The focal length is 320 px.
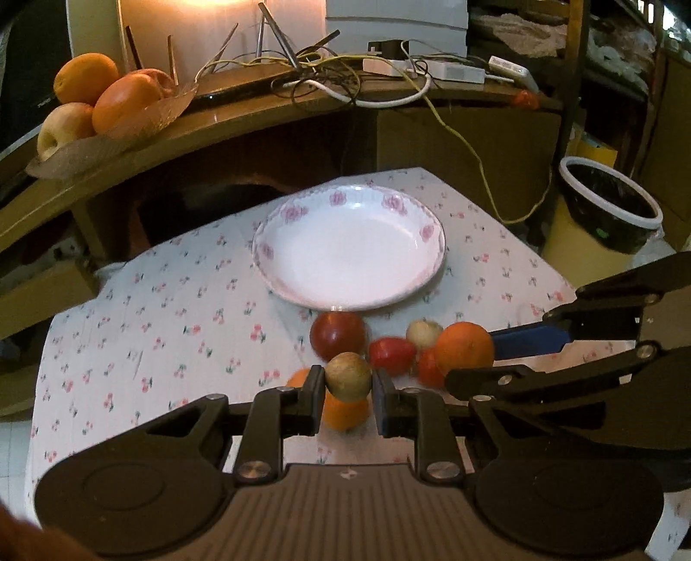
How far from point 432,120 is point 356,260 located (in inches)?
10.63

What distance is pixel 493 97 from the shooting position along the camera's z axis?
0.419 metres

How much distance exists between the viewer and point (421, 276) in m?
0.265

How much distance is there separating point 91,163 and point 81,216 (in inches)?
3.15

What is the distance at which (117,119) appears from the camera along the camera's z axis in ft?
0.733

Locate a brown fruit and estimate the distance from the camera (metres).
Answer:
[348,376], 0.139 metres

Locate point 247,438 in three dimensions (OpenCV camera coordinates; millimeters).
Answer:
(-25, 35, 72)

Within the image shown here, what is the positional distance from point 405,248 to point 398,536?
29.0cm

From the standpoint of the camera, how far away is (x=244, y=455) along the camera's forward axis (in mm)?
65

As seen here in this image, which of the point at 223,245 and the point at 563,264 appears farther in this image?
the point at 563,264

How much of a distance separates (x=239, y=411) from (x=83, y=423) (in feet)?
0.790

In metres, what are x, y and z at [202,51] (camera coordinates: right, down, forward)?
(-0.307, -0.525, 0.478)

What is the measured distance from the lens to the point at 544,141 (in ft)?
1.652

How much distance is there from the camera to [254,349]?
25.6 cm

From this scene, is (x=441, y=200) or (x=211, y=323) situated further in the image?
(x=441, y=200)

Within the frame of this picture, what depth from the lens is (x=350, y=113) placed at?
42.1cm

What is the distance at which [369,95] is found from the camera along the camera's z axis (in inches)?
13.83

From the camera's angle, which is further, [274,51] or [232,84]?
[274,51]
